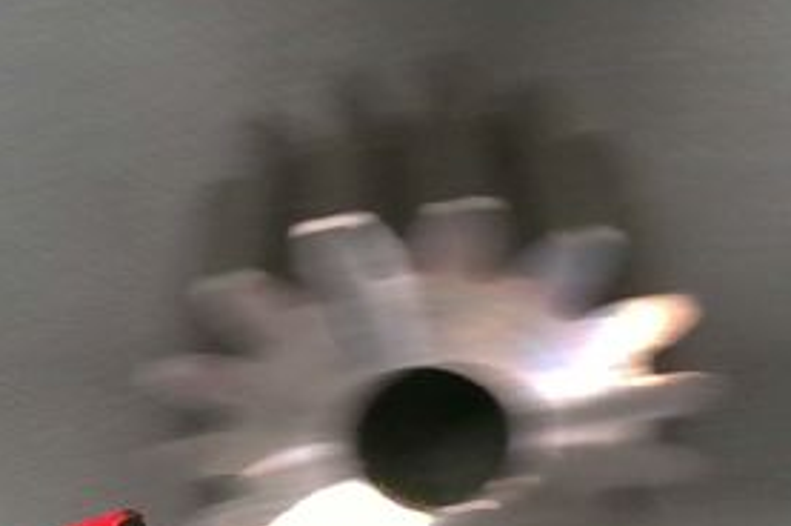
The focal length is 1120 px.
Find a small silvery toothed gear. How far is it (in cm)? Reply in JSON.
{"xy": [344, 393], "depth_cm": 8.1}
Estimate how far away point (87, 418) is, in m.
0.111
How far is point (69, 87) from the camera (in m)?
0.091
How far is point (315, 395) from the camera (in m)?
0.081
